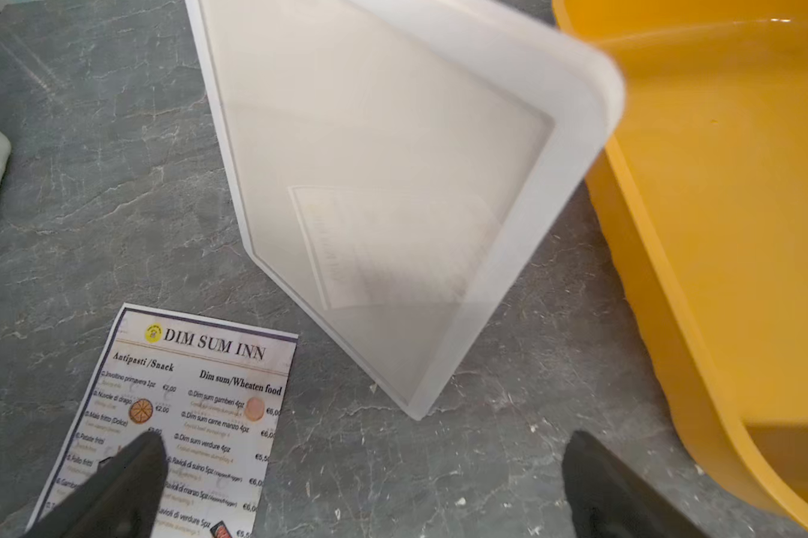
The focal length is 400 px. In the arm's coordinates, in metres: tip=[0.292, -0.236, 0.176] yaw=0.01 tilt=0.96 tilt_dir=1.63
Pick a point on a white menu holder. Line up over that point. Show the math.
White menu holder: pixel (415, 119)
Spot straight below the gripper: (378, 456)
Offset right in the picture ≈ 0.018 m
Offset up in the picture ≈ 0.081 m
Picture right, in the arm's axes = (cos(yaw), sin(yaw)) = (cos(0.01), sin(0.01)) = (1.000, 0.010)
Picture up, in the arm's axes = (-sin(yaw), cos(yaw)) = (-0.010, 1.000)
Move = offset right × picture right + offset up × picture up = 0.018 × (1.000, 0.010) + 0.081 × (-0.010, 1.000) = (0.017, 0.081) m
Target = tip + move = (0.292, -0.236) + (0.017, 0.081) = (0.309, -0.155) m
Distance to move = √(0.017² + 0.081²) = 0.083 m
Lined up before the move (within 0.02 m)? 0.083 ≥ 0.02, so no
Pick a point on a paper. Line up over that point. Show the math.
Paper: pixel (191, 376)
Spot straight below the gripper: (378, 456)
Offset right in the picture ≈ -0.127 m
Offset up in the picture ≈ 0.045 m
Picture right, in the arm's axes = (cos(yaw), sin(yaw)) = (cos(0.01), sin(0.01)) = (1.000, 0.010)
Picture up, in the arm's axes = (-sin(yaw), cos(yaw)) = (-0.010, 1.000)
Move = offset right × picture right + offset up × picture up = -0.127 × (1.000, 0.010) + 0.045 × (-0.010, 1.000) = (-0.127, 0.044) m
Target = tip + move = (0.292, -0.236) + (-0.127, 0.044) = (0.165, -0.192) m
Distance to move = √((-0.127)² + 0.044²) = 0.134 m
Lined up before the move (within 0.02 m)? 0.134 ≥ 0.02, so no
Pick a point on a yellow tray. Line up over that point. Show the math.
Yellow tray: pixel (759, 179)
Spot straight below the gripper: (378, 456)
Offset right in the picture ≈ 0.278 m
Offset up in the picture ≈ 0.164 m
Picture right, in the arm's axes = (cos(yaw), sin(yaw)) = (cos(0.01), sin(0.01)) = (1.000, 0.010)
Picture up, in the arm's axes = (-sin(yaw), cos(yaw)) = (-0.010, 1.000)
Move = offset right × picture right + offset up × picture up = 0.278 × (1.000, 0.010) + 0.164 × (-0.010, 1.000) = (0.276, 0.167) m
Target = tip + move = (0.292, -0.236) + (0.276, 0.167) = (0.568, -0.069) m
Distance to move = √(0.276² + 0.167²) = 0.323 m
Lined up before the move (within 0.02 m)? 0.323 ≥ 0.02, so no
